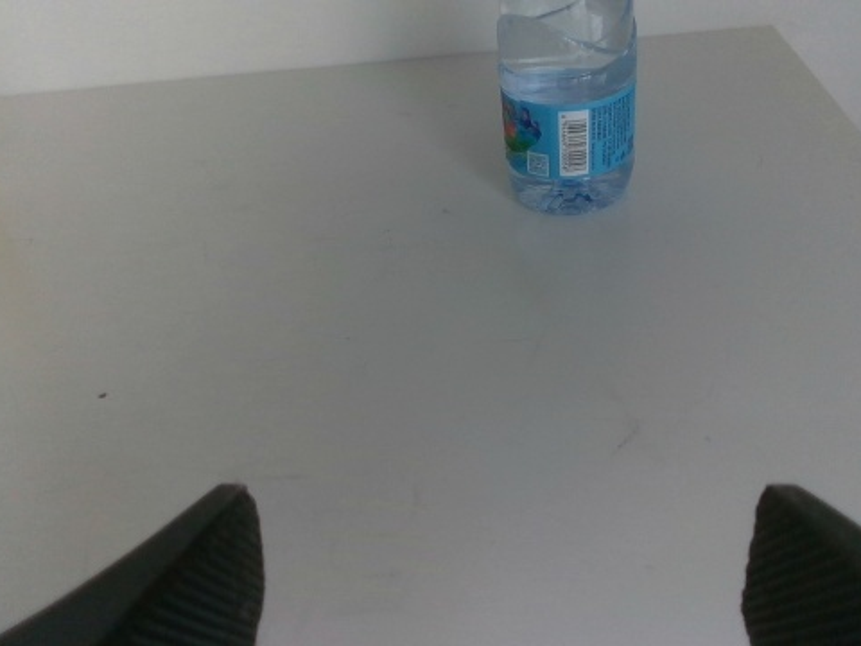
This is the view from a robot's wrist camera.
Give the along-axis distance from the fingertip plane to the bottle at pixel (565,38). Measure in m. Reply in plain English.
The remaining forward travel before the fingers are even with the bottle at pixel (565,38) is 0.281 m.

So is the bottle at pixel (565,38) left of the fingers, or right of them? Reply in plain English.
To bring the tool in line with the bottle at pixel (565,38), nudge it right.

